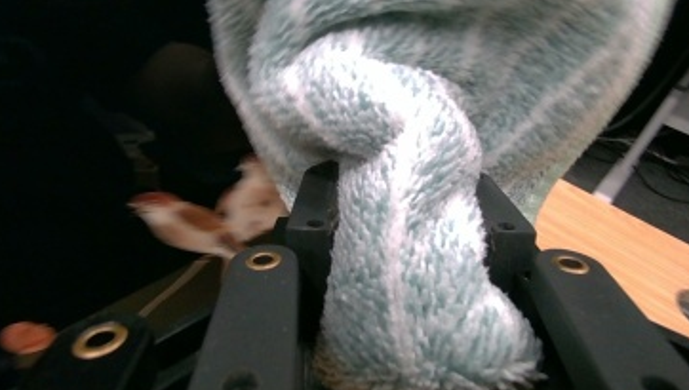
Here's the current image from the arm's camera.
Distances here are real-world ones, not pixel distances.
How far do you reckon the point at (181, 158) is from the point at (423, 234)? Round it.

9cm

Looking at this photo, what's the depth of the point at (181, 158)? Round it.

13cm

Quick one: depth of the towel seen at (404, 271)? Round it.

7cm

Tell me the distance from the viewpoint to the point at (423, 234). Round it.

7cm

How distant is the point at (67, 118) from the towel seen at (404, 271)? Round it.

11cm

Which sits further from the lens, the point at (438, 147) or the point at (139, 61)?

the point at (139, 61)

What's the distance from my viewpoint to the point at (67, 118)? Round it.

12cm

